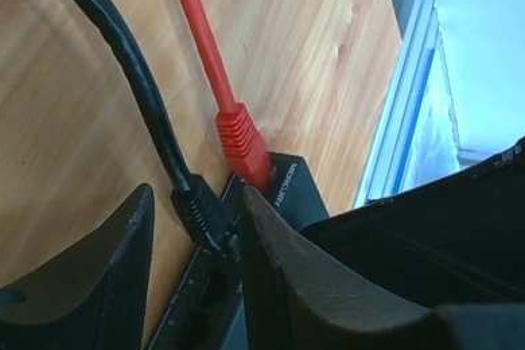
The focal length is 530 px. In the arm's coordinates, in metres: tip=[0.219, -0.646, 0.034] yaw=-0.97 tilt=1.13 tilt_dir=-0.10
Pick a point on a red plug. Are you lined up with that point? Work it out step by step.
Red plug: pixel (245, 146)
Where the gripper would land, going straight down: (185, 196)
Error right in the image ≈ 0.030 m
Error up in the image ≈ 0.011 m
Image right, in the arm's axes = (cos(yaw), sin(yaw)) = (cos(-0.97), sin(-0.97)) = (0.565, -0.825)
Image up, in the arm's axes = (-sin(yaw), cos(yaw)) = (0.825, 0.565)
Move = error right × image right + error up × image up = 0.030 × (0.565, -0.825) + 0.011 × (0.825, 0.565) = (0.026, -0.019) m
Target = tip + move = (0.219, -0.646) + (0.026, -0.019) = (0.245, -0.665) m
Length of the move = √(0.026² + (-0.019)²) = 0.032 m
Lined up (within 0.02 m)? 0.032 ≥ 0.02, so no
